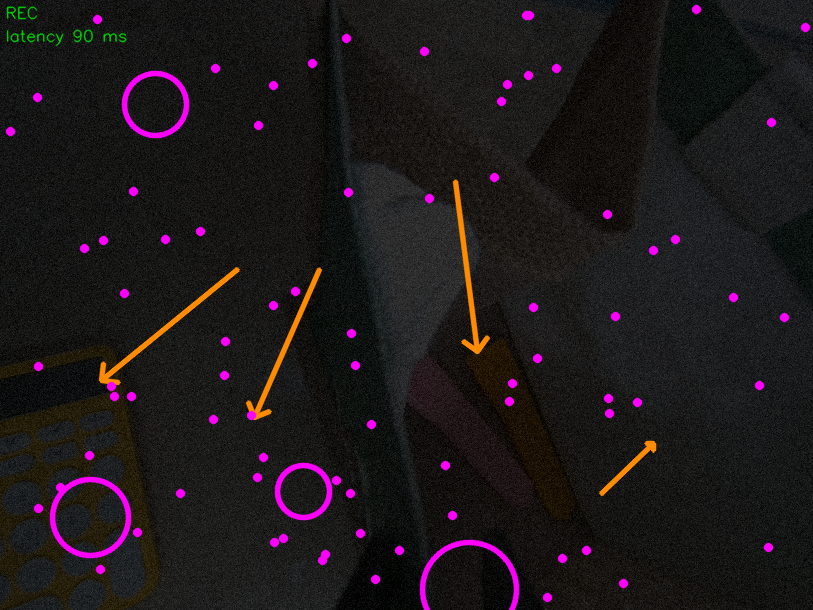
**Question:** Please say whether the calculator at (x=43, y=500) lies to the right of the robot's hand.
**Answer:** no

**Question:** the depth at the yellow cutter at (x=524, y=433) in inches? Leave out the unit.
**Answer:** 12

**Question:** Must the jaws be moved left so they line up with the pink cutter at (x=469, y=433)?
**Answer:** no

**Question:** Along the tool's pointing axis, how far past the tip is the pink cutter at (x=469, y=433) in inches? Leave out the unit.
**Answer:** 6

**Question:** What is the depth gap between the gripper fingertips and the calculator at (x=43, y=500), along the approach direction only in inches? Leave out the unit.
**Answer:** 3

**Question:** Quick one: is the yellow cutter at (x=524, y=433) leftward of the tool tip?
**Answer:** no

